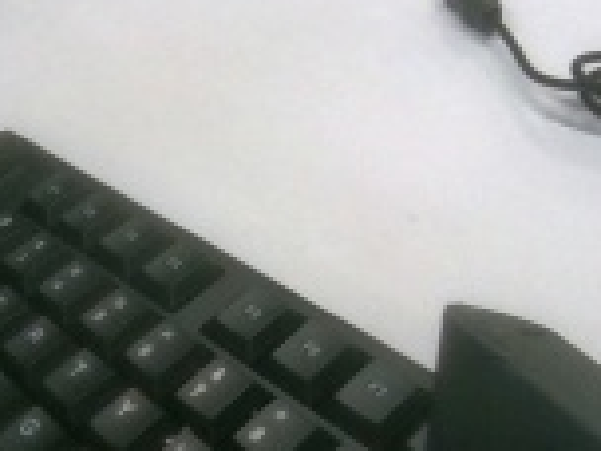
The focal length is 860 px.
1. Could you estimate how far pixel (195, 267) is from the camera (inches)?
Around 8.8 in.
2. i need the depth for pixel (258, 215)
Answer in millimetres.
Around 275 mm.
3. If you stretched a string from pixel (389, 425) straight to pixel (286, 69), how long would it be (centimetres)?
Around 18.8 cm.
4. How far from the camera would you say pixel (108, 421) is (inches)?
Around 7.4 in.
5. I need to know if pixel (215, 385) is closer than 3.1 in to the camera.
No.
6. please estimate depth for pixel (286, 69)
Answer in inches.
Around 13.4 in.
